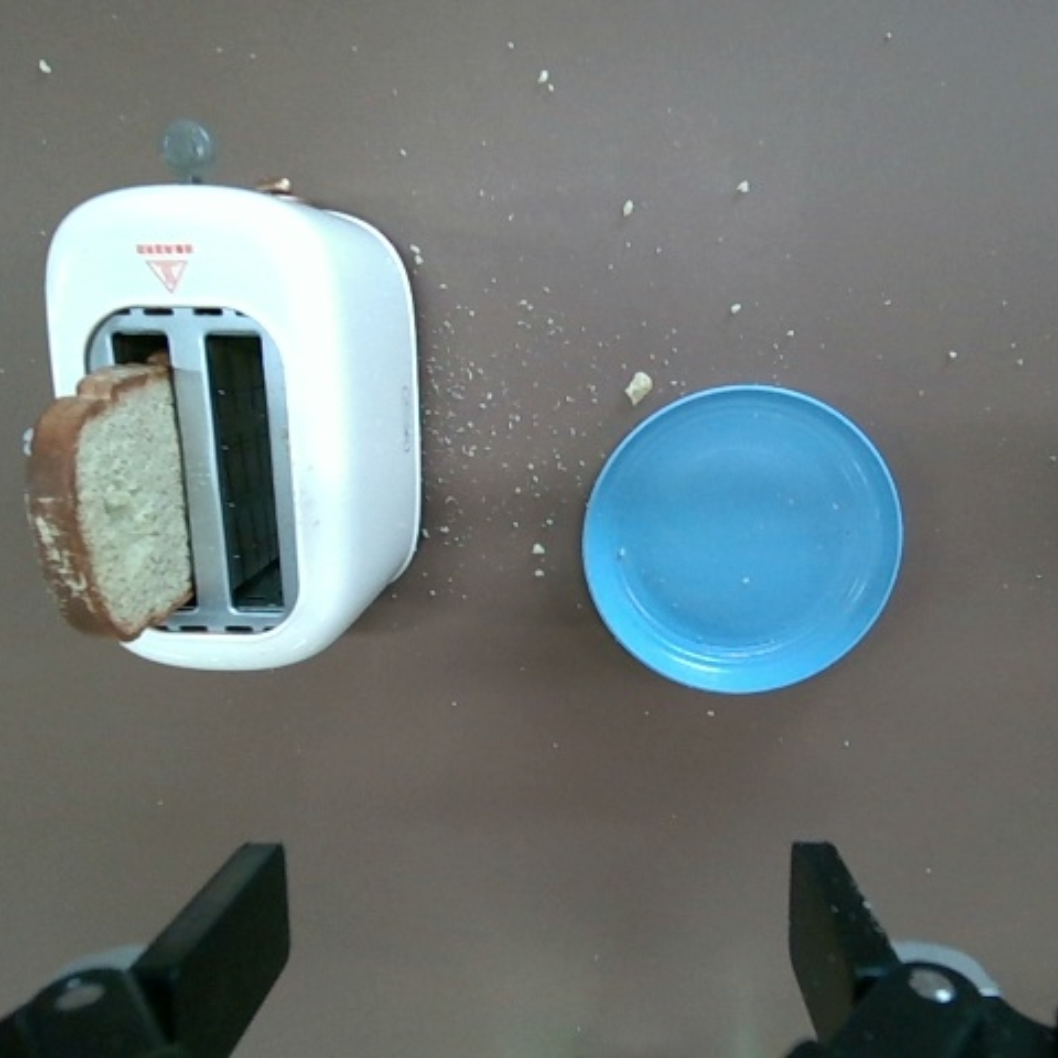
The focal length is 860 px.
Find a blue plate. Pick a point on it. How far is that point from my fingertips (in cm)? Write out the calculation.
Where the fingertips would meet: pixel (542, 861), depth ≈ 16.4 cm
Blue plate: pixel (743, 530), depth ≈ 54.3 cm
Ahead = object depth - fingertip depth = 54.3 - 16.4 = 37.9 cm
Right of the fingertips ≈ 10.4 cm
Down from the fingertips ≈ -6.8 cm
Distance = √(ahead² + right² + down²) = √(37.9² + 10.4² + (-6.8)²) = 39.9 cm
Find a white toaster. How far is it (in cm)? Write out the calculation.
Position in the image: (276, 298)
Edge pixels: (218, 189), (262, 665)
Apparent size = √((262 - 218)² + (665 - 189)²) = 478 px
True size ≈ 21.3 cm
Depth = focal length × true size / apparent size = 860 × 21.3 / 478 = 38.3 cm
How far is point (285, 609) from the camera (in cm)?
40.2
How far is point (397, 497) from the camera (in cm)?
47.3
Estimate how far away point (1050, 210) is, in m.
0.497
